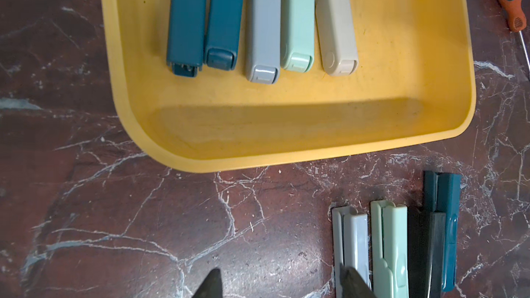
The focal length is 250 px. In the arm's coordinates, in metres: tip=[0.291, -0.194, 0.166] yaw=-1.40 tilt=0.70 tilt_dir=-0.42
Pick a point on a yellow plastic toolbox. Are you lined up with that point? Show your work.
Yellow plastic toolbox: at (212, 122)
Going straight down, the gripper lands at: (213, 210)
Offset right in the image ~ -0.003 m
Offset up in the image ~ 0.077 m
Image right, in the arm's axes = (cos(yaw), sin(yaw)) = (cos(-1.40), sin(-1.40)) = (0.170, -0.985)
Image up, in the arm's axes = (-sin(yaw), cos(yaw)) = (0.985, 0.170)
Move = offset right * image right + offset up * image up = -0.003 * (0.170, -0.985) + 0.077 * (0.985, 0.170) = (0.075, 0.016) m
New position = tip + move = (0.291, -0.194) + (0.075, 0.016) = (0.366, -0.178) m
Length of the move = sqrt(0.075**2 + 0.016**2) = 0.077 m
Lined up (within 0.02 m)? 0.077 >= 0.02, so no
